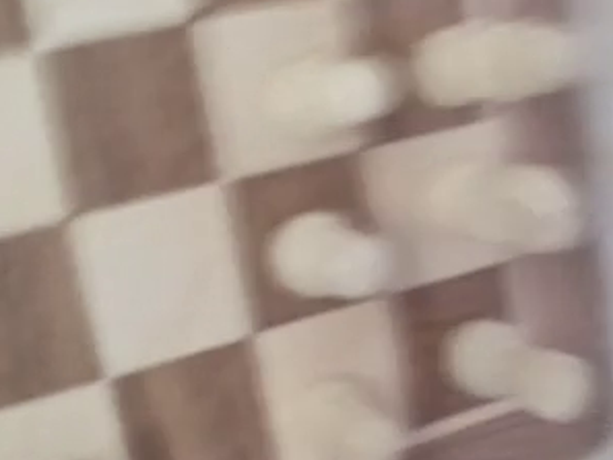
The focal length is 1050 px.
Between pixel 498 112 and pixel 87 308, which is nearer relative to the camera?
pixel 87 308

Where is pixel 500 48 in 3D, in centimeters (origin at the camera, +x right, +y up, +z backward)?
(3.5, 3.3, -18.6)

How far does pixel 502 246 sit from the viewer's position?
0.740 feet

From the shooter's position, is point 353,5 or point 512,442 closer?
point 353,5

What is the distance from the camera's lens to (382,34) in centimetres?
20.9

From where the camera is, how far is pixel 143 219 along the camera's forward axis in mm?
196

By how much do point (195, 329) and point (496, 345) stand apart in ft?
0.204

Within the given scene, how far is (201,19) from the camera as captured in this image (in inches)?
7.70

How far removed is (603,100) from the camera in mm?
260

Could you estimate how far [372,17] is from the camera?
0.683 ft

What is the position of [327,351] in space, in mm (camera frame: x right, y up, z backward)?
(4, -25, -213)

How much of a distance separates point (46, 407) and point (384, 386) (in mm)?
70

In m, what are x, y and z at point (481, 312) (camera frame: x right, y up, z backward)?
(0.038, -0.018, -0.226)

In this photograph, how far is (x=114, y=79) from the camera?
0.191 metres

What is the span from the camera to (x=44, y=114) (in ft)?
0.615

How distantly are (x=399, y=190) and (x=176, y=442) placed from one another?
67 millimetres

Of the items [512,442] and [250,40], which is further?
[512,442]

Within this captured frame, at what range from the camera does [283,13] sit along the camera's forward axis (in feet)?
0.660

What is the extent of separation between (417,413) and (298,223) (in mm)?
52

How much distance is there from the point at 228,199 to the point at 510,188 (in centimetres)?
5.4

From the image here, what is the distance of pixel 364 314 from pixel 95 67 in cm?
7.3
